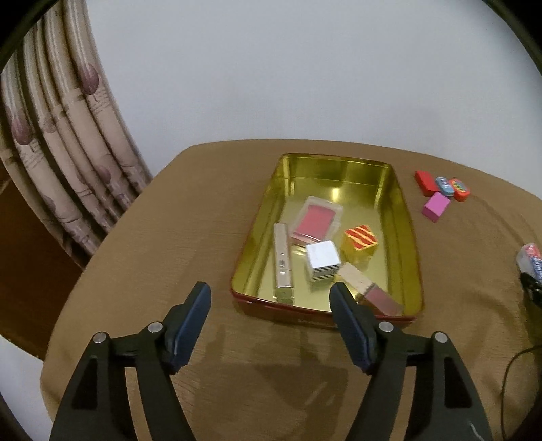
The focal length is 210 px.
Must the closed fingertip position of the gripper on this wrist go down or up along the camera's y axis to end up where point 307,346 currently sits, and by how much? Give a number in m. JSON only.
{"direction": "down", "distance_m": 0.080}

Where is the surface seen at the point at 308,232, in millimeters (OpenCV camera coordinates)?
(44, 5, 247)

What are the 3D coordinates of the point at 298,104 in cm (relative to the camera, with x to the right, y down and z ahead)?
(6.0, -27.5, 40.5)

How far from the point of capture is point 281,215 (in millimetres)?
296

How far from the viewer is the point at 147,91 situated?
44.5 cm

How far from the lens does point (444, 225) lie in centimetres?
24.1

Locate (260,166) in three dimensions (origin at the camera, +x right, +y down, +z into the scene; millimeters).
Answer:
(-21, -123, 400)

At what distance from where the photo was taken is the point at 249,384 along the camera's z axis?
161 millimetres

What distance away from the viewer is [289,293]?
0.20m

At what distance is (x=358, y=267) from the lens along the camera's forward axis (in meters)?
0.23

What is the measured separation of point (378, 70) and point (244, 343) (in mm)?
502

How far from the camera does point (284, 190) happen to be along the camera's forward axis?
324 millimetres

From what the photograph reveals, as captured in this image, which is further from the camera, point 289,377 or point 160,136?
point 160,136

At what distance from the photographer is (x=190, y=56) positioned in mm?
352

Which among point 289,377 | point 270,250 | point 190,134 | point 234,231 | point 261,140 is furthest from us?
point 190,134

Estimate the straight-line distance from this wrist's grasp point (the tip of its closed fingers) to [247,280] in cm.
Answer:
9.7

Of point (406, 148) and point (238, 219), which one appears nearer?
point (238, 219)

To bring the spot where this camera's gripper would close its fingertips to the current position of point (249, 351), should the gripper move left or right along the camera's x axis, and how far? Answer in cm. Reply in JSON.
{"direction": "left", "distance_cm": 2.2}

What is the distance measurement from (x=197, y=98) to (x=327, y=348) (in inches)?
22.95

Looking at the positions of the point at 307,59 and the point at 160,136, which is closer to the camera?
the point at 307,59

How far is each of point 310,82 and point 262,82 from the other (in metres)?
0.11

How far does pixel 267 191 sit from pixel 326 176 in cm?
12.4

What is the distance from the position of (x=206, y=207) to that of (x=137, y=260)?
0.15 m

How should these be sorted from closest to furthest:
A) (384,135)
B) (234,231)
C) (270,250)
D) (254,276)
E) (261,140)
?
(254,276) → (270,250) → (234,231) → (384,135) → (261,140)

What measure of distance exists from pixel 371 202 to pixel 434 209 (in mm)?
106

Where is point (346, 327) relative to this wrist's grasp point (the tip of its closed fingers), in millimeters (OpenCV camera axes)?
(34, 9, -48)

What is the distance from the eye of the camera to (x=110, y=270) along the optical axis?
27.7 cm
